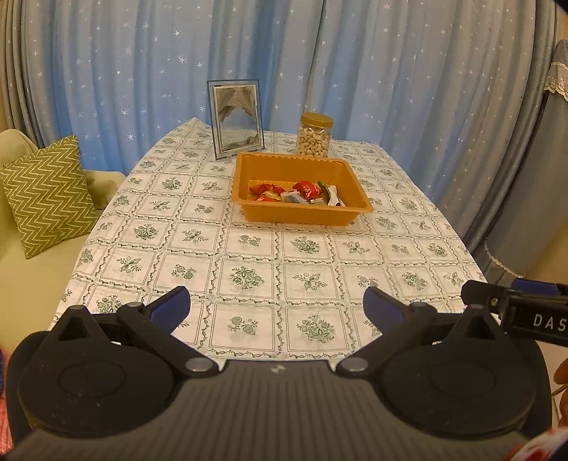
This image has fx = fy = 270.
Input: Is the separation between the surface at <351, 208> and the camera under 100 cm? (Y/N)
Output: Y
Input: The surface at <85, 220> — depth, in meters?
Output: 0.853
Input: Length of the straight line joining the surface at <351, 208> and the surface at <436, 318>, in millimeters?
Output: 426
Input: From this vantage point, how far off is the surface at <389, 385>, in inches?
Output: 1.9
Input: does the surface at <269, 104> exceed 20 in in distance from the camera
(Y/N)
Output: Y
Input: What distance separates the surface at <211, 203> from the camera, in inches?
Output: 22.0
